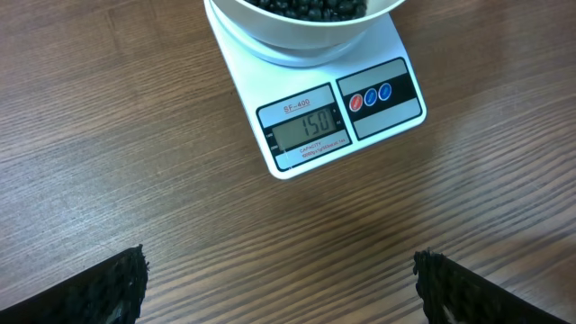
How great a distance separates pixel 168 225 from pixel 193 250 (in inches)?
1.13

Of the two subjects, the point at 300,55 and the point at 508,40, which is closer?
the point at 300,55

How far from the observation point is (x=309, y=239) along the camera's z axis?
9.83 inches

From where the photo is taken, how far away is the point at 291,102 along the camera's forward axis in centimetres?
23.8

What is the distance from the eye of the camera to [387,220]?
26.1 cm

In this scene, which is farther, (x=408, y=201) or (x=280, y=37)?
(x=408, y=201)

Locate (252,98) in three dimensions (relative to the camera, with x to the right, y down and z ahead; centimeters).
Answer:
(-2.9, -5.1, 23.3)

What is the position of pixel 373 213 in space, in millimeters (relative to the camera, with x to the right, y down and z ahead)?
(75, 45, 260)

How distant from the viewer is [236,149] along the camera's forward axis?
24.9 cm

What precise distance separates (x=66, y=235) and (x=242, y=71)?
188 millimetres

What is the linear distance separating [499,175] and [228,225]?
0.26 meters

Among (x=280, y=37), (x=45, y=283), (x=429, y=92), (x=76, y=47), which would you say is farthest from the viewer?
(x=429, y=92)

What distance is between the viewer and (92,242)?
22.6 cm

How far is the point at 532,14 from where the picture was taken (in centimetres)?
30.7

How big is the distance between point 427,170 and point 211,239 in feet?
0.66

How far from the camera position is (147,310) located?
0.23 meters

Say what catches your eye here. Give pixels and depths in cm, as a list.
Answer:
- bowl [297, 36]: 17.8 cm
- scale [247, 76]: 23.4 cm

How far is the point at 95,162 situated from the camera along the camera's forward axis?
23.3 cm
